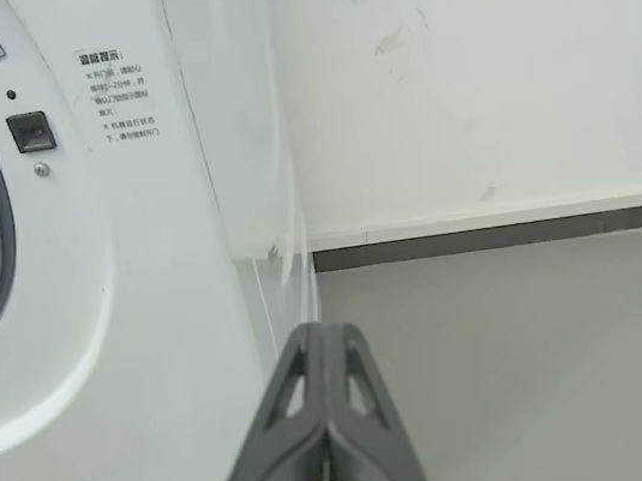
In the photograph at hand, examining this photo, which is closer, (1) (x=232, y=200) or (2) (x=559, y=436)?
(1) (x=232, y=200)

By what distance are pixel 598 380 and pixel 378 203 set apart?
0.447 m

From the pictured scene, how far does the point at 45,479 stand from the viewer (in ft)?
1.554

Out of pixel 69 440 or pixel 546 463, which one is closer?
pixel 69 440

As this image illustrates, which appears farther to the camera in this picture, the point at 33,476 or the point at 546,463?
the point at 546,463

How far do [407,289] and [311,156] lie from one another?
269mm

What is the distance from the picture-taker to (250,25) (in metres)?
0.601

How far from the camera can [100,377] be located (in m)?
0.417

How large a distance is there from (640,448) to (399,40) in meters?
0.630

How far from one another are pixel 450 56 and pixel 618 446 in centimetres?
58.3

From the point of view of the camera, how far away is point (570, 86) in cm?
92.6

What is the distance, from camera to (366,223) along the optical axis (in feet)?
3.399

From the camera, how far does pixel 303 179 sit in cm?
99.9

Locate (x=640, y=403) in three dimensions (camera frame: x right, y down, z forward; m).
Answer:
(0.382, 0.194, 0.691)

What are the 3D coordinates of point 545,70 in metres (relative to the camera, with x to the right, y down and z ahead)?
(0.333, -0.252, 0.914)

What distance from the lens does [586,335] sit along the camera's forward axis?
813 millimetres

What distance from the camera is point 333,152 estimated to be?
97.9 cm

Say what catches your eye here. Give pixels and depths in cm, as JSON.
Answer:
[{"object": "machine", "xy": [18, 474], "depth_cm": 47.0}]
